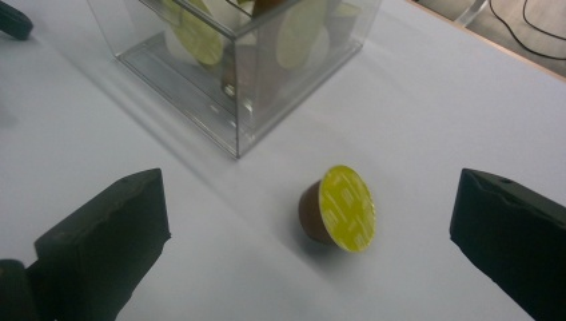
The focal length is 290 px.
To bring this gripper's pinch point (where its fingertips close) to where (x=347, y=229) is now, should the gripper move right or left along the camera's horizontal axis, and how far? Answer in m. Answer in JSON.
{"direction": "right", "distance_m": 0.029}

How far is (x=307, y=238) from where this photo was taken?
7.85 inches

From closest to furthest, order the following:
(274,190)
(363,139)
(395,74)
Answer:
(274,190) → (363,139) → (395,74)

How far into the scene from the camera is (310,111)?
256 millimetres

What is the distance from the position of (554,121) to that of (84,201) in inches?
16.34

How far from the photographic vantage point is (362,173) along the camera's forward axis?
0.231 m

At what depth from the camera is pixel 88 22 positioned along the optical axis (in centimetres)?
27.9

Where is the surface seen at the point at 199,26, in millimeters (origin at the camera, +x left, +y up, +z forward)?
(51, 82, 176)

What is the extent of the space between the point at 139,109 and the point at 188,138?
5.0cm

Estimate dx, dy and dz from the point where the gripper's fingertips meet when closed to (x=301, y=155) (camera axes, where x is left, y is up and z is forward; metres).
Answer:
(-0.006, 0.010, 0.120)

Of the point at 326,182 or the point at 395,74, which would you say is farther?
the point at 395,74

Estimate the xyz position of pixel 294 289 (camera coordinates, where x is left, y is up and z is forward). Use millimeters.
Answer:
(-7, -81, 182)

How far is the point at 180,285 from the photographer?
0.176 meters

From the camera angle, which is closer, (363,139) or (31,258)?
(31,258)

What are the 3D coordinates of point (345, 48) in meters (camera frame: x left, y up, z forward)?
(-0.063, 0.112, 0.292)

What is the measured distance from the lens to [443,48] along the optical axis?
1.061 ft

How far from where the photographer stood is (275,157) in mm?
228

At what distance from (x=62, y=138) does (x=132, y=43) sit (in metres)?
0.111

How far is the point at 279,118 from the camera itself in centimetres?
24.7

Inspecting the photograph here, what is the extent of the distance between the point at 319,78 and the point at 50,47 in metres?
0.245

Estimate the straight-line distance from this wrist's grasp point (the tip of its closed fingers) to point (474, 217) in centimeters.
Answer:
5.6

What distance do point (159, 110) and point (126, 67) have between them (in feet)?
0.192

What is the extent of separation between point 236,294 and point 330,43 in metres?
0.210

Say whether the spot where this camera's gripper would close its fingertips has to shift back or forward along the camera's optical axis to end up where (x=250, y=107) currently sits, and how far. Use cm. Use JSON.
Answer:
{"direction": "forward", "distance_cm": 7.6}

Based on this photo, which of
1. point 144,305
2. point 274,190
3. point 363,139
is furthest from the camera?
point 363,139

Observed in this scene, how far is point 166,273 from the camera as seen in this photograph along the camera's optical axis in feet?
0.584
